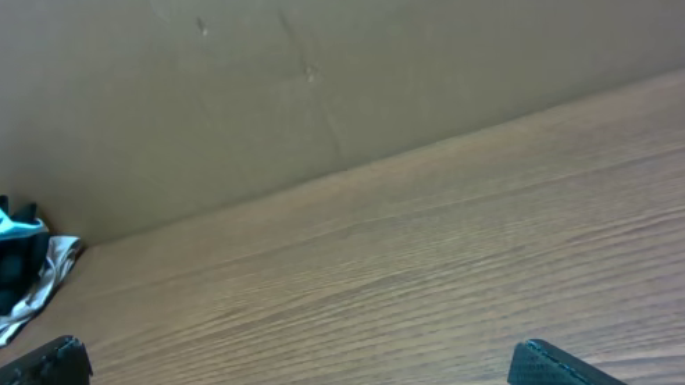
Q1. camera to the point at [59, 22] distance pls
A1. Maybe 22.1 in.

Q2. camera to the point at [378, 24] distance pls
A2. Maybe 22.1 in.

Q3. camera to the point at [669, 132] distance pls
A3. Maybe 18.1 in.

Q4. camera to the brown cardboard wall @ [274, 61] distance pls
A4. Maybe 23.0 in.

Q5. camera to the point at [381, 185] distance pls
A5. Maybe 22.4 in.

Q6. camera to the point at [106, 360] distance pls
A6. Maybe 17.4 in.

